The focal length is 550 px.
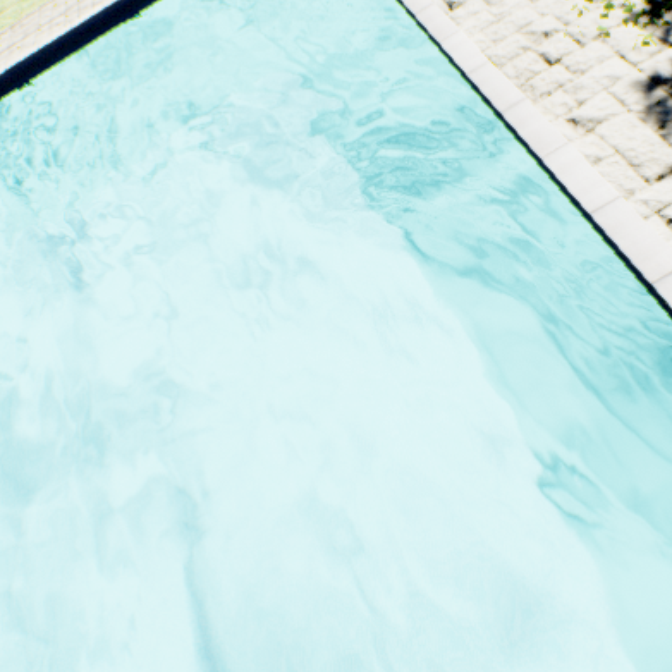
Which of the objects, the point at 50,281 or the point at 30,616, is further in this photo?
the point at 50,281

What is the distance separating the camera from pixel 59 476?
9903mm

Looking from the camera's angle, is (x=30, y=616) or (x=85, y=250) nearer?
(x=30, y=616)

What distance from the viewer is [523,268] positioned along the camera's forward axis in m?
7.30

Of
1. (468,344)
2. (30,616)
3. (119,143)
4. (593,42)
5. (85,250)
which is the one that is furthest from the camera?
(119,143)

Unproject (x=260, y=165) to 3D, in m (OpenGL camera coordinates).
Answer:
(-1.55, 3.64, -11.63)

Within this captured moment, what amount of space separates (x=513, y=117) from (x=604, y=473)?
12.7 ft

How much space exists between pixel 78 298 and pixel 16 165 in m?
4.02

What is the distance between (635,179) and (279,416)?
570 cm

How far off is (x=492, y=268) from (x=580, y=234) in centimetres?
230

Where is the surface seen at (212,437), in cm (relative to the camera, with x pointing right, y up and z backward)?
(-172, -140, -870)

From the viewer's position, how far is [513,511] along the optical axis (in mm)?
6043

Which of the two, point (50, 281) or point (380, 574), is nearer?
point (380, 574)

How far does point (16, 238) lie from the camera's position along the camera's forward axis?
545 inches

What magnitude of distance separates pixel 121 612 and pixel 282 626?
2435 mm

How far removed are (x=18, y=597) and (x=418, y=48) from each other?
32.8 feet

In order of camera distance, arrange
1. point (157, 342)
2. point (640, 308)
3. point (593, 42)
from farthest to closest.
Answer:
point (157, 342) > point (593, 42) > point (640, 308)

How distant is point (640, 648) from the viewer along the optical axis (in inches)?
196

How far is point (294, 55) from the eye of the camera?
1337 centimetres

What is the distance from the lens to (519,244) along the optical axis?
24.6 ft

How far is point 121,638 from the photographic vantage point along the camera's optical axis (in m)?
7.88

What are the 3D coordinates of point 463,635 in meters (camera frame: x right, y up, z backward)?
(1.32, -2.93, -5.81)

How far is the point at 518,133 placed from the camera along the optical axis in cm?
509
